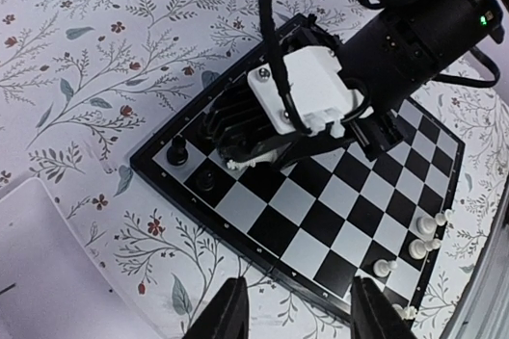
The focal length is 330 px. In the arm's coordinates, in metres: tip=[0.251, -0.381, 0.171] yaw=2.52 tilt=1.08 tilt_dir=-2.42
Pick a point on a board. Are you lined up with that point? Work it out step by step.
Board: pixel (315, 221)
Spot straight below the gripper: (217, 304)
Gap right in the picture ≈ 0.075 m
Gap up in the picture ≈ 0.072 m
Picture right, in the arm's axes = (cos(yaw), sin(yaw)) = (cos(2.52), sin(2.52)) = (-0.813, 0.582)
Picture up, in the arm's axes = (-sin(yaw), cos(yaw)) = (-0.582, -0.813)
Move = gap right × picture right + gap up × picture up = 0.075 × (-0.813, 0.582) + 0.072 × (-0.582, -0.813) = (-0.103, -0.015) m
New position = tip + move = (0.251, -0.381) + (-0.103, -0.015) = (0.148, -0.396) m
Distance to move = √((-0.103)² + (-0.015)²) = 0.104 m
Lined up (within 0.02 m)? 0.104 ≥ 0.02, so no
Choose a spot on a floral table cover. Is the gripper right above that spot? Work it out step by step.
Floral table cover: pixel (120, 18)
Spot straight below the gripper: (217, 304)
Gap right in the picture ≈ -0.149 m
Gap up in the picture ≈ 0.268 m
Picture right, in the arm's axes = (cos(yaw), sin(yaw)) = (cos(2.52), sin(2.52)) = (-0.813, 0.582)
Picture up, in the arm's axes = (-sin(yaw), cos(yaw)) = (-0.582, -0.813)
Move = gap right × picture right + gap up × picture up = -0.149 × (-0.813, 0.582) + 0.268 × (-0.582, -0.813) = (-0.035, -0.305) m
New position = tip + move = (0.251, -0.381) + (-0.035, -0.305) = (0.216, -0.686) m
Distance to move = √((-0.035)² + (-0.305)²) = 0.307 m
Lined up (within 0.02 m)? 0.307 ≥ 0.02, so no
